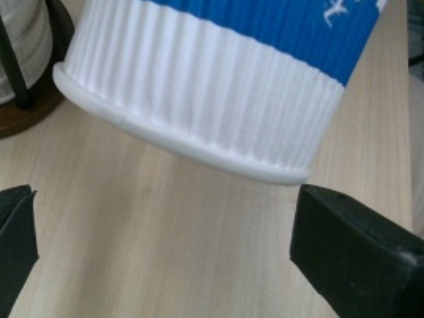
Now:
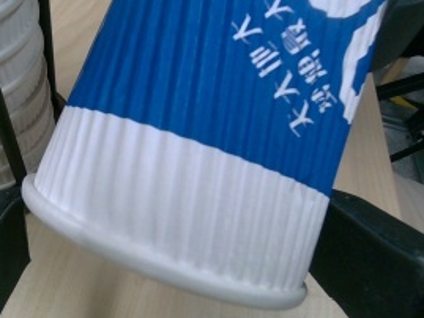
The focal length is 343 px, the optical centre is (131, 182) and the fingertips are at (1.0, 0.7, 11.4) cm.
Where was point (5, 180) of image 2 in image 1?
[3, 93]
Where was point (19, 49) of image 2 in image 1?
out of view
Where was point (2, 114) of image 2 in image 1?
out of view
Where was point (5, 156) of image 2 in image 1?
[1, 67]
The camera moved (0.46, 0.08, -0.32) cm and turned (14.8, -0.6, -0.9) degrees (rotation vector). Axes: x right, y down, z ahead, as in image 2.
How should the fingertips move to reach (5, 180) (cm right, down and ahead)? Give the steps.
Same point in image 1: (3, 93)
Lens distortion: small
With the camera's turn undone = (3, 93) rotated by (-14.8, 0.6, 0.9) degrees = (12, 182)
Disparity in x = 12 − 5 = 7 px, too small to triangulate
Depth ≈ 17.4 cm
Right of the camera = (x − centre x) × depth / focal length = (5 − 131) × 17.4 / 343 = -6.4 cm
Down from the camera = (y − centre y) × depth / focal length = (180 − 182) × 17.4 / 343 = -0.1 cm
Offset = (right, down, depth) − fingertips = (-6.4, -0.1, 17.4) − (1.0, 0.7, 11.4) = (-7.4, -0.8, 6.0) cm
Between the fingers? no
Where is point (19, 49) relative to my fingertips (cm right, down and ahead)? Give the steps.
Same point in image 1: out of view, so can't triangulate
Depth ≈ 13.0 cm
Right of the camera = (x − centre x) × depth / focal length = (19 − 131) × 13.0 / 343 = -4.2 cm
Down from the camera = (y − centre y) × depth / focal length = (49 − 182) × 13.0 / 343 = -5.0 cm
Offset = (right, down, depth) − fingertips = (-4.2, -5.0, 13.0) − (1.0, 0.7, 11.4) = (-5.2, -5.7, 1.6) cm
Between the fingers? no
